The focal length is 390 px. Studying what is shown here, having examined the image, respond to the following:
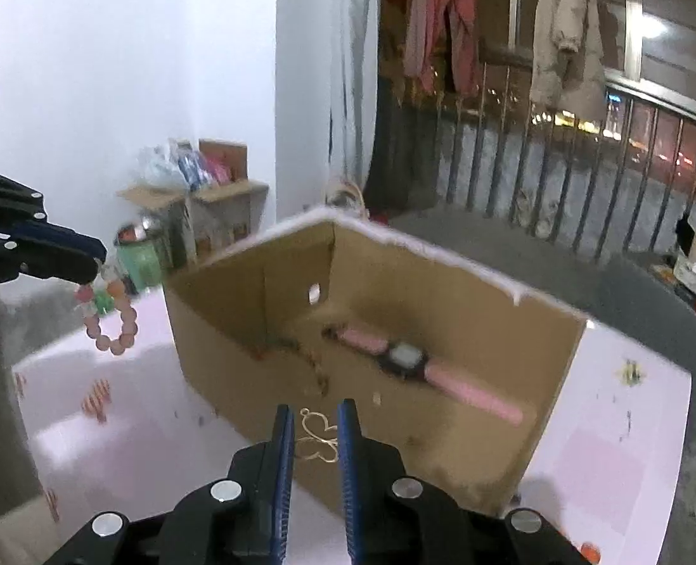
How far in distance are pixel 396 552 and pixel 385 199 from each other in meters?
2.148

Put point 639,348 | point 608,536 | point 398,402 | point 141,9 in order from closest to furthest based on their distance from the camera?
point 608,536 → point 398,402 → point 639,348 → point 141,9

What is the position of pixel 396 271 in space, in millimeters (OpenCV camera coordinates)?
(52, -12, 415)

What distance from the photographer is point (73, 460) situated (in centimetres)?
25.5

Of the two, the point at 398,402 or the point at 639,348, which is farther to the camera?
the point at 639,348

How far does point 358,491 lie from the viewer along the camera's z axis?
0.079 meters

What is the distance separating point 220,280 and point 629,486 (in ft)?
1.464

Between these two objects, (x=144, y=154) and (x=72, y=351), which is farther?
(x=144, y=154)

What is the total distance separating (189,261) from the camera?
147.9 cm

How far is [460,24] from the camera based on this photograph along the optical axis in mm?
1685

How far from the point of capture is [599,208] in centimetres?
184.8

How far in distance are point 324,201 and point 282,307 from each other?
1.243m

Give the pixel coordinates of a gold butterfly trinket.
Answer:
(317,441)

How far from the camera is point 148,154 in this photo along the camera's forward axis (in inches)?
54.74

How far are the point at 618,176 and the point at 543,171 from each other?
466 mm

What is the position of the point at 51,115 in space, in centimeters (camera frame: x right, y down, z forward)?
(-112.3, -70.0, 109.5)

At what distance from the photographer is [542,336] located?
0.324 meters

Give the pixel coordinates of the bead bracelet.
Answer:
(113, 317)

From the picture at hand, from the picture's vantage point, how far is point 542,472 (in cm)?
28.3
